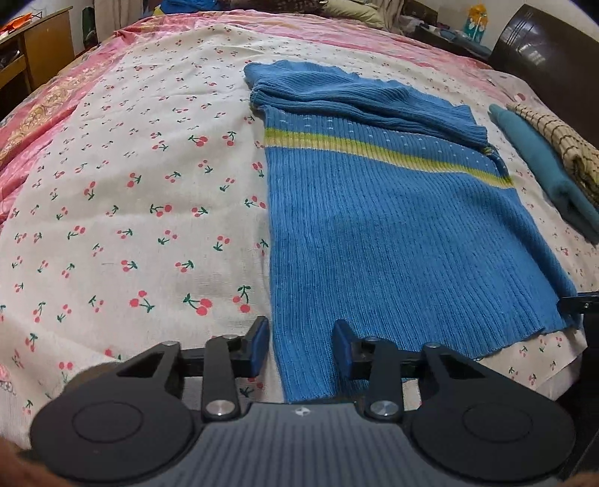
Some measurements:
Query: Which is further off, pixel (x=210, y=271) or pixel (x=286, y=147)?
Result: pixel (x=286, y=147)
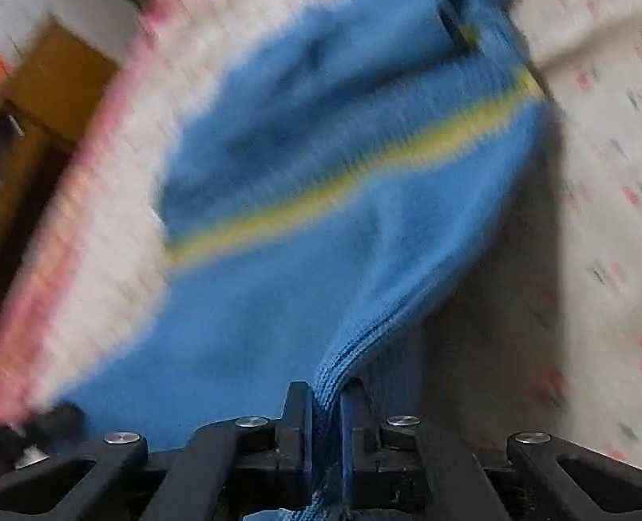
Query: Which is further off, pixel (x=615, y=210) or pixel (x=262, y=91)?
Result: pixel (x=262, y=91)
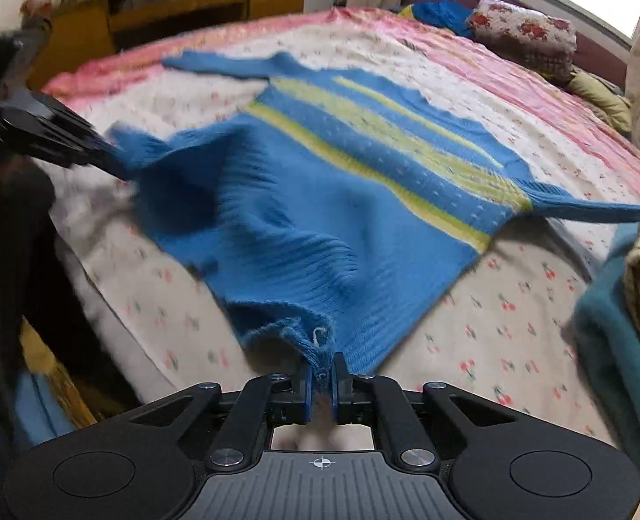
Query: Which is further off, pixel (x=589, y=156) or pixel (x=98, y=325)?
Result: pixel (x=589, y=156)
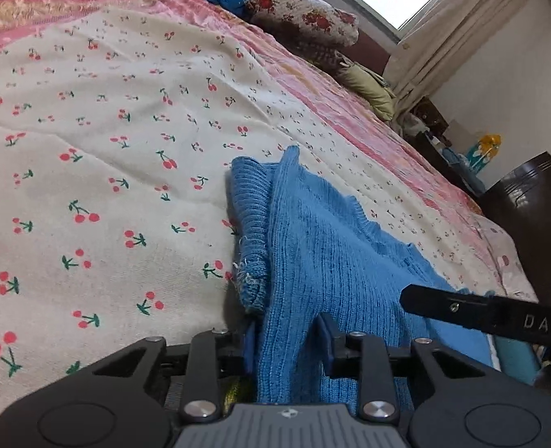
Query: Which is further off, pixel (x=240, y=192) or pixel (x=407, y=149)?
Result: pixel (x=407, y=149)
